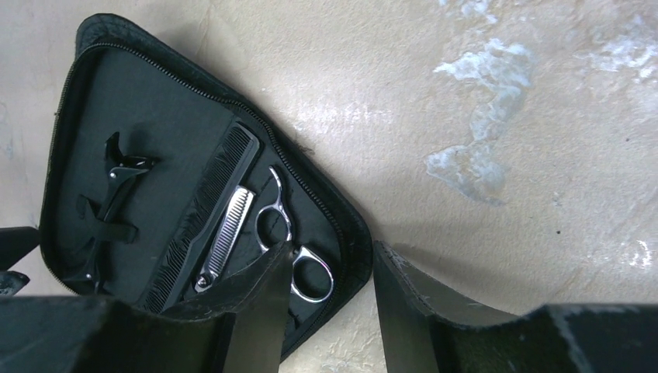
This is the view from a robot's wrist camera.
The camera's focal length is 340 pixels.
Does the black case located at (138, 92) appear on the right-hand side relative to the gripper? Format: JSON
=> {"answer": false}
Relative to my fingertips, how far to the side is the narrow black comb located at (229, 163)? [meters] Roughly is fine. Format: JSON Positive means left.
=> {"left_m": 0.06}
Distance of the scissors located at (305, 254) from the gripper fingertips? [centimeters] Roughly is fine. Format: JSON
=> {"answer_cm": 2}
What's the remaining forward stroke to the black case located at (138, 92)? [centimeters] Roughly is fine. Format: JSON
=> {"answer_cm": 9}
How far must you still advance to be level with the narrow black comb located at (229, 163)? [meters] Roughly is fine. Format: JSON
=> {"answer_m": 0.05}
